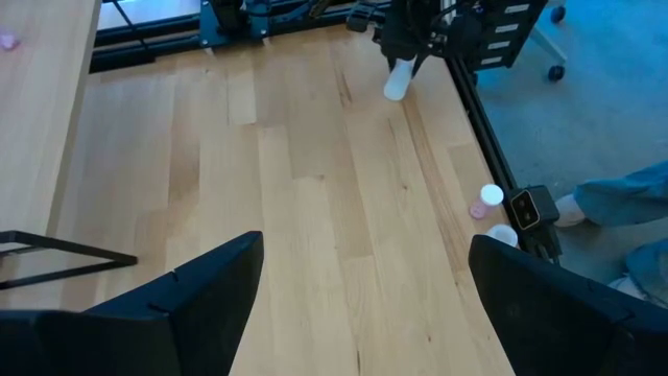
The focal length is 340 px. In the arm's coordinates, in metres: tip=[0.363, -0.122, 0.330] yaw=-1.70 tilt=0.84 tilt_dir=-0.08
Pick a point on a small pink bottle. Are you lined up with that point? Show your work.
Small pink bottle: at (491, 197)
Spot straight below the gripper: (361, 336)
Error right in the image ≈ 0.159 m
Error up in the image ≈ 0.148 m
Image right, in the arm's axes = (cos(yaw), sin(yaw)) = (cos(-1.70), sin(-1.70)) = (-0.129, -0.992)
Image up, in the arm's axes = (-sin(yaw), cos(yaw)) = (0.992, -0.129)
Move = error right × image right + error up × image up = 0.159 × (-0.129, -0.992) + 0.148 × (0.992, -0.129) = (0.126, -0.177) m
Goal = tip + move = (0.363, -0.122) + (0.126, -0.177) = (0.489, -0.299) m
Distance to move = √(0.126² + (-0.177)²) = 0.217 m
Lined up (within 0.02 m)? 0.217 ≥ 0.02, so no
